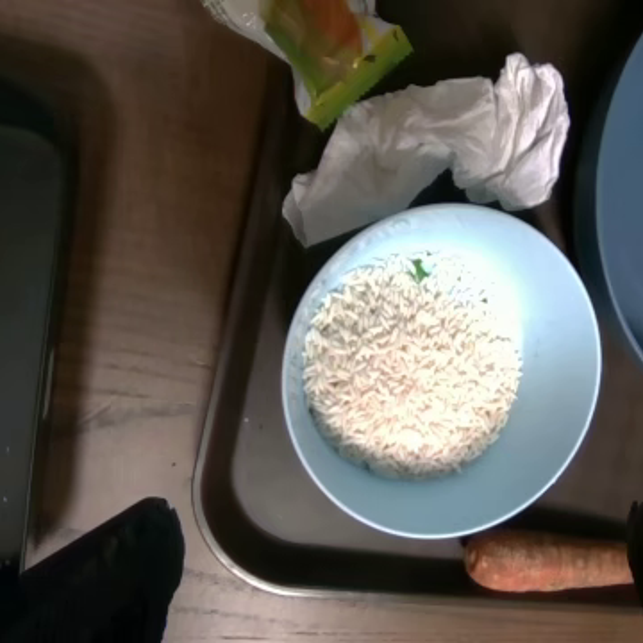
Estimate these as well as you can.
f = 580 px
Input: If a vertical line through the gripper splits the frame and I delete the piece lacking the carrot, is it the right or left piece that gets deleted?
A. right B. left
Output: B. left
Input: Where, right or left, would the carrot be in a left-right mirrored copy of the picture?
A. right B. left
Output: B. left
